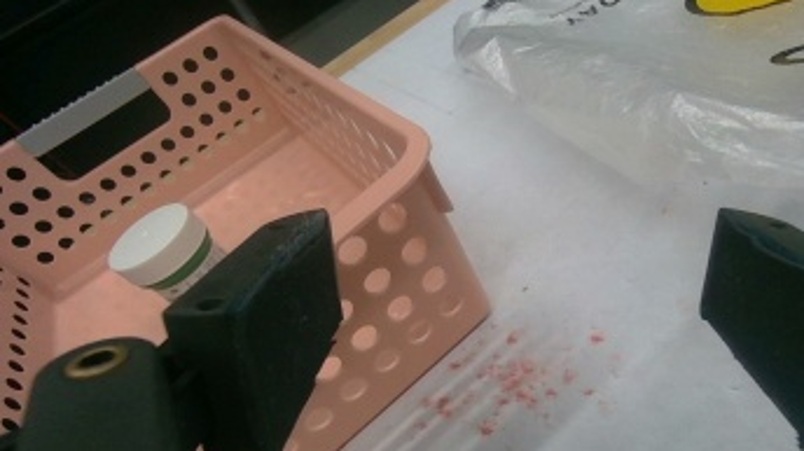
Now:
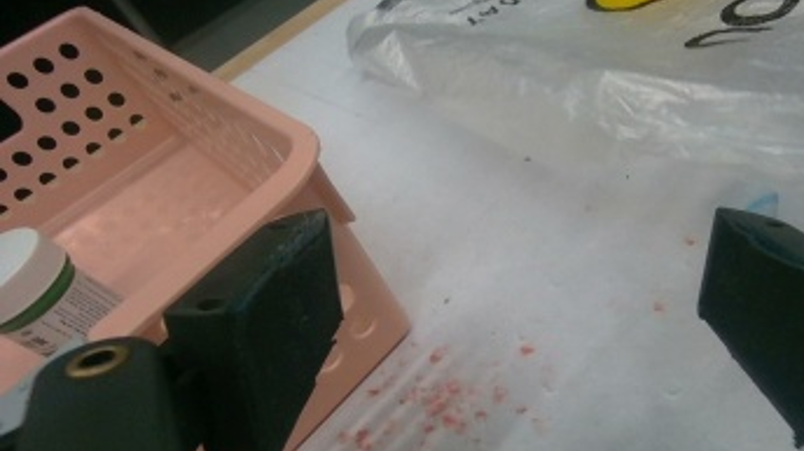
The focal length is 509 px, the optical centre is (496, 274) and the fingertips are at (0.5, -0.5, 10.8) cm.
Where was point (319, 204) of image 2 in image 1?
[424, 195]
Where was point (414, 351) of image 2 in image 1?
[493, 332]
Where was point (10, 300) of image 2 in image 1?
[165, 264]
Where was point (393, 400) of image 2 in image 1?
[472, 374]
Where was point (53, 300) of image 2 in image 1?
[195, 265]
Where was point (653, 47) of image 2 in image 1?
[737, 61]
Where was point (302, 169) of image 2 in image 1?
[415, 165]
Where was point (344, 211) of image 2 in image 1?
[444, 202]
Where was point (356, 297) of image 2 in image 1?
[447, 280]
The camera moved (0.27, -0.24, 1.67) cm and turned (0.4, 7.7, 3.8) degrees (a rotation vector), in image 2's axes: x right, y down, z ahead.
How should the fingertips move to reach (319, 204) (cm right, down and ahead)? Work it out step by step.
Match in image 1: (424, 195)
Lens distortion: small
Without the rotation = (424, 195) rotated by (-0.4, -7.7, -3.8) degrees = (347, 204)
Disparity in x = 347 - 319 = 28 px
Pixels from centre = 347 - 496 = -149 px
Depth = (focal length · move right - pixels from centre · move ahead) / disparity = (509 · 0.27 - (-149) · 1.67) / 28 = (137.43 - (-248.83)) / 28 = 386.26 / 28 = 13.8 cm
Right of the camera = (x - centre x) · depth / focal length = (319 - 496) · 13.8 / 509 = -4.8 cm
Down from the camera = (y - centre y) · depth / focal length = (204 - 274) · 13.8 / 509 = -1.9 cm
From the fingertips = (right, down, depth) - fingertips = (-4.8, -1.9, 13.8) - (0.5, -0.5, 10.8) = (-5.3, -1.4, 3.0) cm
Is that point where the fingertips would close? no
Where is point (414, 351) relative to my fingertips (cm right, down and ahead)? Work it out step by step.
Match in image 1: (493, 332)
Lens distortion: small
Without the rotation = (493, 332) rotated by (-0.4, -7.7, -3.8) degrees = (428, 339)
Disparity in x = 428 - 414 = 14 px
Pixels from centre = 428 - 496 = -68 px
Depth = (focal length · move right - pixels from centre · move ahead) / disparity = (509 · 0.27 - (-68) · 1.67) / 14 = (137.43 - (-113.56)) / 14 = 250.99 / 14 = 17.9 cm
Right of the camera = (x - centre x) · depth / focal length = (414 - 496) · 17.9 / 509 = -2.9 cm
Down from the camera = (y - centre y) · depth / focal length = (351 - 274) · 17.9 / 509 = 2.7 cm
From the fingertips = (right, down, depth) - fingertips = (-2.9, 2.7, 17.9) - (0.5, -0.5, 10.8) = (-3.4, 3.2, 7.1) cm
Is that point where the fingertips would close? no
